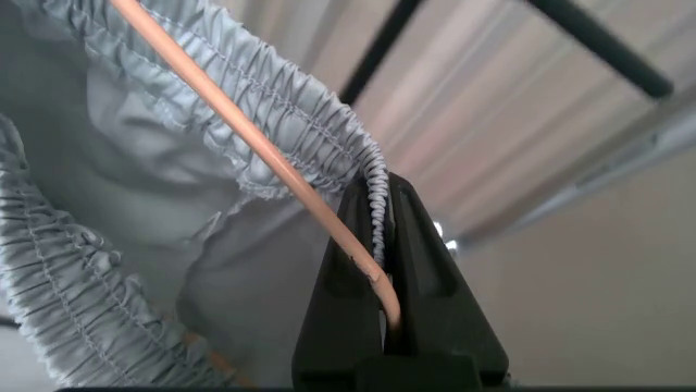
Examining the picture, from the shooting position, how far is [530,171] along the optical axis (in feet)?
4.517

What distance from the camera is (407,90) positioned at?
113.7 cm

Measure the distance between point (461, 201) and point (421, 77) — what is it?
0.714 meters

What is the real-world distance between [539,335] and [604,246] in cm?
32.7

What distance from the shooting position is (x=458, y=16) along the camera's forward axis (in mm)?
941

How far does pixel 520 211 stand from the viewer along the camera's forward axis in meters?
1.445

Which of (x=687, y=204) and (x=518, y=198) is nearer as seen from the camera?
(x=687, y=204)

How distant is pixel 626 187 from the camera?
1004 millimetres

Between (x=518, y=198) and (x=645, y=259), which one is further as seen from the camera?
(x=518, y=198)

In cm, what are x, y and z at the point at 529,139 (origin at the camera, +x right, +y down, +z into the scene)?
(69.1, -20.5, 128.8)

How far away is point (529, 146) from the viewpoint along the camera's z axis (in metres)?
1.310

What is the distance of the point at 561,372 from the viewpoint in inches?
38.54

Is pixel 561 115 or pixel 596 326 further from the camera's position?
pixel 561 115

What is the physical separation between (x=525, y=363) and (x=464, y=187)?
28.18 inches

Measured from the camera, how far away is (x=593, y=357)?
3.055 ft

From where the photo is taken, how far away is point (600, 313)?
0.951 metres

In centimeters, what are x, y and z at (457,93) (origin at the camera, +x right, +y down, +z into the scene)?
(37.5, -33.3, 114.1)

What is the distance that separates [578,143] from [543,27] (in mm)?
469

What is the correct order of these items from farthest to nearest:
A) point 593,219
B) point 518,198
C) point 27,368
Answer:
1. point 518,198
2. point 593,219
3. point 27,368

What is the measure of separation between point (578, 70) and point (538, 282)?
675 mm

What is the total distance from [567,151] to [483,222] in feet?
1.591

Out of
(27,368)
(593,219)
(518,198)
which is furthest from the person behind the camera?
(518,198)

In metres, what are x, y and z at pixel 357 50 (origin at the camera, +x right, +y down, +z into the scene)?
(0.044, -0.425, 1.032)
